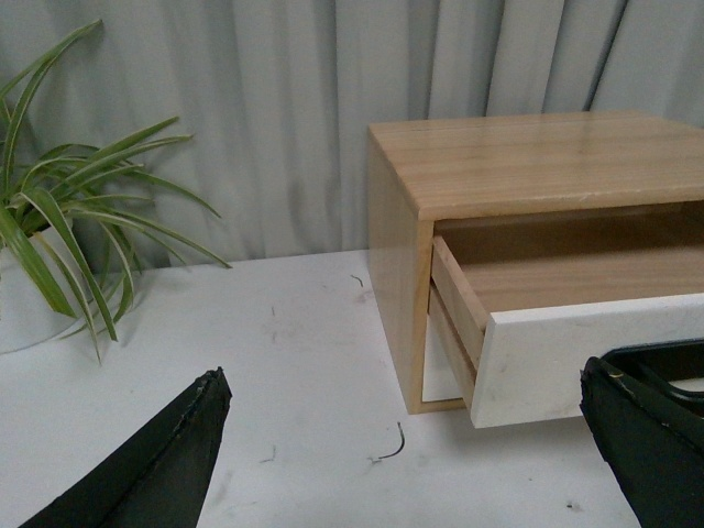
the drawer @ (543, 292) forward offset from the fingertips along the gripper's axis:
215 mm
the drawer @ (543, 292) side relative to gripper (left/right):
right
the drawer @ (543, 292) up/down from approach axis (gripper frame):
119 mm down
